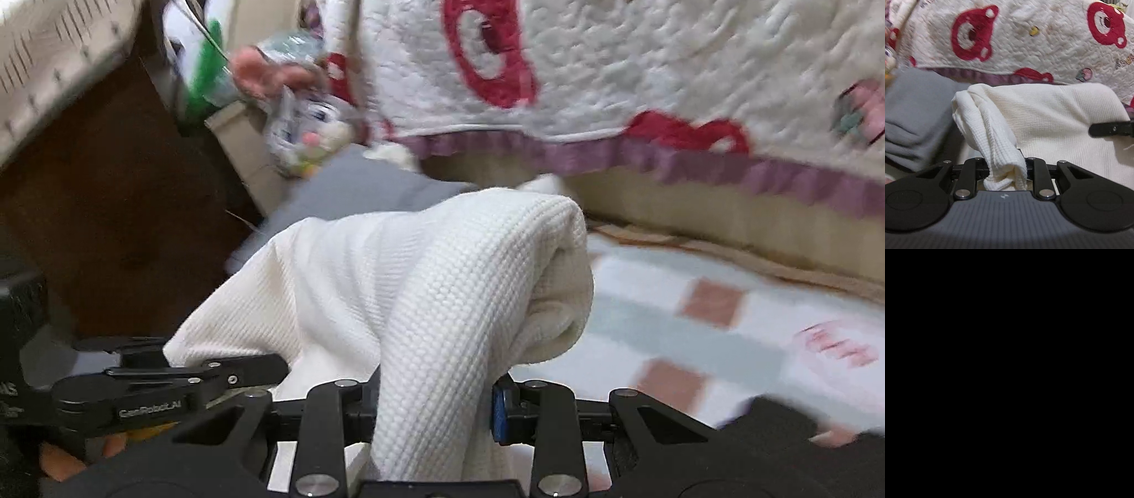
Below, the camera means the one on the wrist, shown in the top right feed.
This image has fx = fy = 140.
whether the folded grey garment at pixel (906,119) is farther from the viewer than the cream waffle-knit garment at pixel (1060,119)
Yes

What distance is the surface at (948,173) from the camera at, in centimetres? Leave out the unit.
8.5

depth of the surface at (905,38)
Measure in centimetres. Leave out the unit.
47.0

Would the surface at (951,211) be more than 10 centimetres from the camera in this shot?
No

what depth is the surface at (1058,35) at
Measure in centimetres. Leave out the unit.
44.6

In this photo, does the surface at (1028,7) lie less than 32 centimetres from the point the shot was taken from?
No

